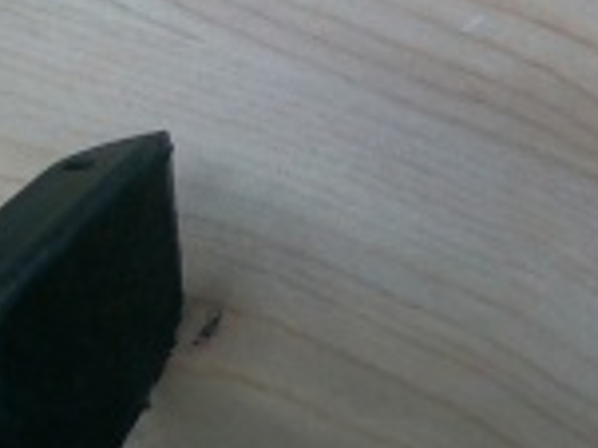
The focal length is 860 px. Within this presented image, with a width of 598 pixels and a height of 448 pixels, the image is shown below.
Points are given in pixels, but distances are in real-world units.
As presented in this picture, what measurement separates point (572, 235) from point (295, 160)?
37mm

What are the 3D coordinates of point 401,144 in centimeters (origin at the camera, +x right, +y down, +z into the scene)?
(1.4, -1.0, 11.1)

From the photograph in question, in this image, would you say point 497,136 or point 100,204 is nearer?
point 100,204

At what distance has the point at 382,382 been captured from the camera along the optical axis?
10.0 cm

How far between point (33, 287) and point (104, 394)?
1.5cm

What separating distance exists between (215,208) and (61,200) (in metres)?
0.03

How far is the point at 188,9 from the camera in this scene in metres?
0.12

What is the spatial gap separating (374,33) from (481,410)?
0.173 feet

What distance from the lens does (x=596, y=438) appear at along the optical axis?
94 mm

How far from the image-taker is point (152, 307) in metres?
0.09

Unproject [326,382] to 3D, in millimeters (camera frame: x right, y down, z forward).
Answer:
(4, 18, 101)

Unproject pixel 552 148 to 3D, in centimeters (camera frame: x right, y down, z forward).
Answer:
(3.3, -1.0, 10.8)

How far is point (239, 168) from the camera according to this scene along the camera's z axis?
0.11 meters

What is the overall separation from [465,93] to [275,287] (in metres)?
0.04

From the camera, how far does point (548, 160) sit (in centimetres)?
10.7

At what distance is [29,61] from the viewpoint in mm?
124

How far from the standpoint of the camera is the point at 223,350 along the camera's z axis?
10.4 centimetres

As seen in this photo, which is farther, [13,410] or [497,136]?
[497,136]

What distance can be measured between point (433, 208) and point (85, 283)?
4.6 centimetres

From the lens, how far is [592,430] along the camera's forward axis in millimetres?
94
